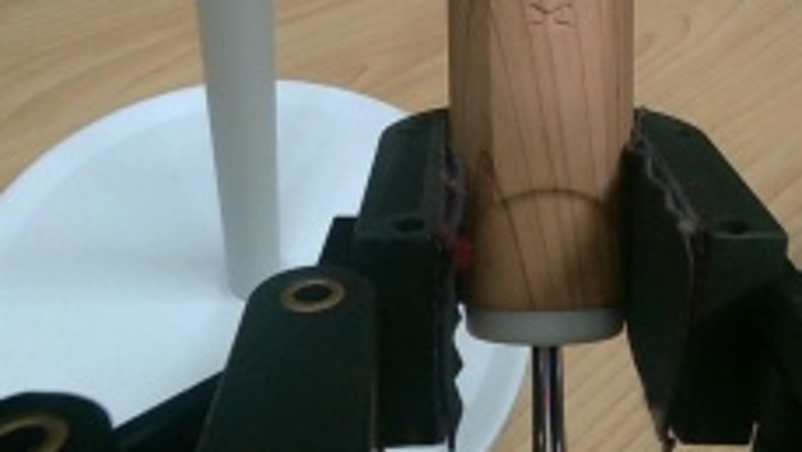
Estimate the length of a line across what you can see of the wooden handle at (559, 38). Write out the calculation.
Physical size ≈ 2.4 cm
Opposite edges: (450, 38), (628, 38)
Apparent size = 628 − 450 = 178 px
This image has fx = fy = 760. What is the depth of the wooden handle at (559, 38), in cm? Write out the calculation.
Distance from the camera = focal length × physical size ÷ apparent size = 760 × 2.4 ÷ 178 = 10.2 cm
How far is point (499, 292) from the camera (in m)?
0.098
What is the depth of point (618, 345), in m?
0.295
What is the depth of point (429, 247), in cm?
7.6
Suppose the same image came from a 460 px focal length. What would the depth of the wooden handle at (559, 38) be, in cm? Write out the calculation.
Distance from the camera = focal length × physical size ÷ apparent size = 460 × 2.4 ÷ 178 = 6.2 cm
